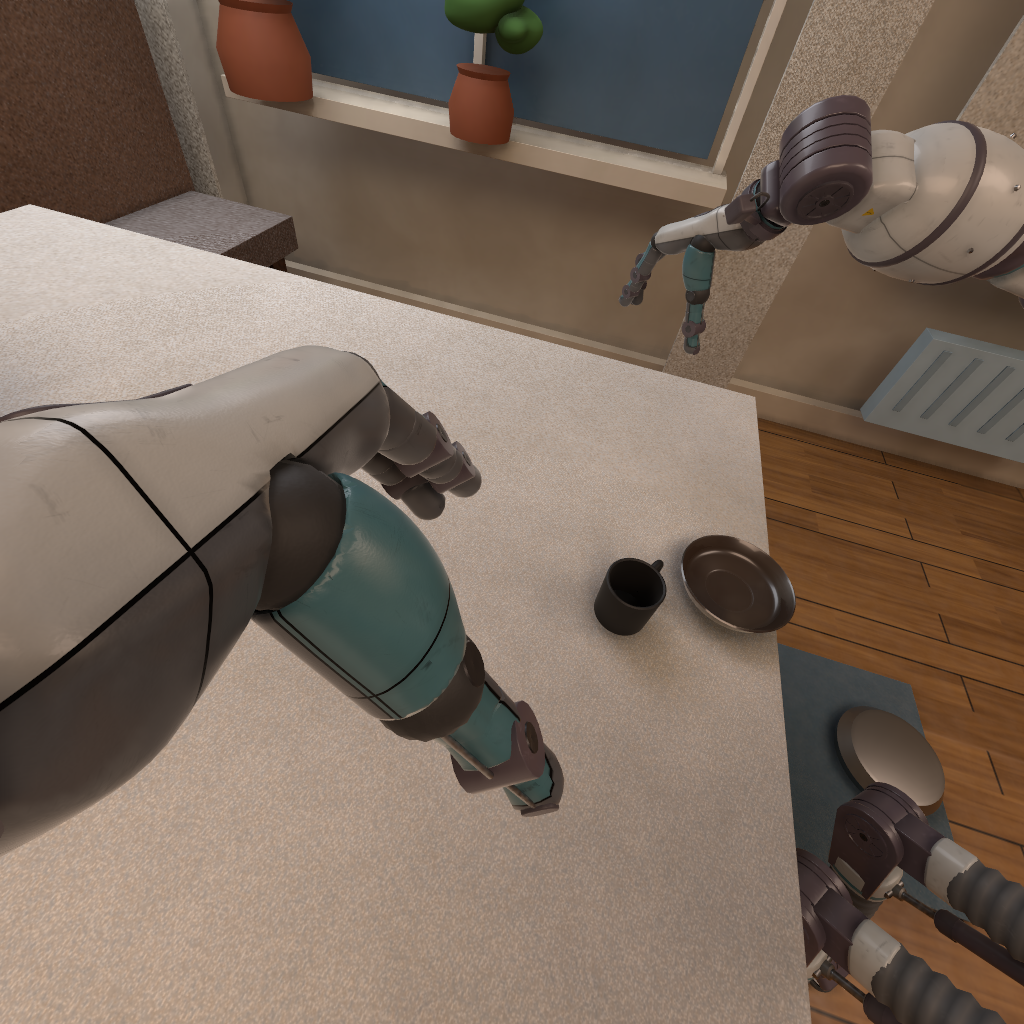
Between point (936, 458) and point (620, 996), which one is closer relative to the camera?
point (620, 996)

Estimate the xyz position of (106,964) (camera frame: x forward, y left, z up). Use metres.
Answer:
(0.388, 0.325, -0.362)

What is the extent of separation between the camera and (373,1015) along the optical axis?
1.270 ft

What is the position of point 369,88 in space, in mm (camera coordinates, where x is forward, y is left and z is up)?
(1995, 587, 1744)

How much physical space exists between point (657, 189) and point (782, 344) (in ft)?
3.468

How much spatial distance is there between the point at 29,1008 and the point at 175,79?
2.601 meters

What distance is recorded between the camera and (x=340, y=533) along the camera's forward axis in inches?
3.72

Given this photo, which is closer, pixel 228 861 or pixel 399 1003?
pixel 399 1003

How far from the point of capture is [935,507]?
6.965ft

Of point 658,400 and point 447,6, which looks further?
point 447,6

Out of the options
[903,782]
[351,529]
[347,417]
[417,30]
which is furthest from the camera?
[417,30]

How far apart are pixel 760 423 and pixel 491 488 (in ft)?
6.793

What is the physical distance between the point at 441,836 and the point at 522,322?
237.1 cm

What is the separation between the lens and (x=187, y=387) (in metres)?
0.097

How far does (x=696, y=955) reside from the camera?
435mm

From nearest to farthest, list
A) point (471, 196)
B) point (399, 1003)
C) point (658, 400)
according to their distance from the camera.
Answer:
point (399, 1003) → point (658, 400) → point (471, 196)

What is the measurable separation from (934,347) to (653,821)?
2.113 meters

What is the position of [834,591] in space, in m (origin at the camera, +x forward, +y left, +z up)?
(1.746, -1.163, -0.287)

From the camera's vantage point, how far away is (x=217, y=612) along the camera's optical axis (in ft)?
0.242

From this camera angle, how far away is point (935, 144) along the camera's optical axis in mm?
479

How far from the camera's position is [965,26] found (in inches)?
57.51

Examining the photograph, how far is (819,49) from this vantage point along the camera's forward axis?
133.5 cm

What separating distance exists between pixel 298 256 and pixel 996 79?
278.3 centimetres
